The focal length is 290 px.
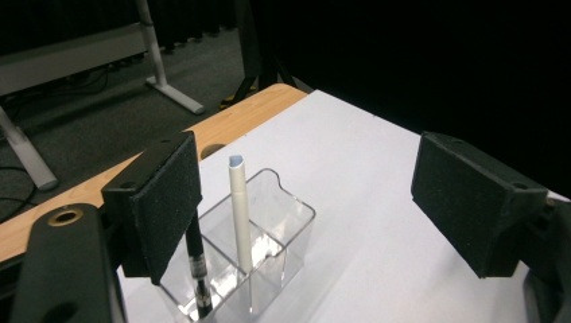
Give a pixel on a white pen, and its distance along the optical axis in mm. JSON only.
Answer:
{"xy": [239, 217], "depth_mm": 248}

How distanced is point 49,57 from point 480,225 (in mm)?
1725

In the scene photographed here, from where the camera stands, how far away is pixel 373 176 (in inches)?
16.34

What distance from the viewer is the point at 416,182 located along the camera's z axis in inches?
4.14

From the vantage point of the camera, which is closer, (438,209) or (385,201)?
(438,209)

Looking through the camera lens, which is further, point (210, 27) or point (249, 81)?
point (210, 27)

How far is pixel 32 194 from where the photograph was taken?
3.943 feet

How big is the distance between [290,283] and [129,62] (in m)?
2.224

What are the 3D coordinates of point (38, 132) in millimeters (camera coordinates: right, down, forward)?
(-1252, -148, 1469)

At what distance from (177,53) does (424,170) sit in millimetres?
2460

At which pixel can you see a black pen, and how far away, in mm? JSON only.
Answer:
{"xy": [197, 269], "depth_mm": 217}

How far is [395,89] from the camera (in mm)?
884

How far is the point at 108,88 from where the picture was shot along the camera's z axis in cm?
181.0

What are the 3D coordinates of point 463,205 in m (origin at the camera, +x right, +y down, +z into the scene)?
(0.051, 0.012, 0.083)

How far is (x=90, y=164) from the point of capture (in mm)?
1317

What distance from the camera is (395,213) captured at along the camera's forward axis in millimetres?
370

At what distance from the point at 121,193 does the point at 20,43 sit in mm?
2054

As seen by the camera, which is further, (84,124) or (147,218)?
(84,124)

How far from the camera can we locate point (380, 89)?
0.939 metres
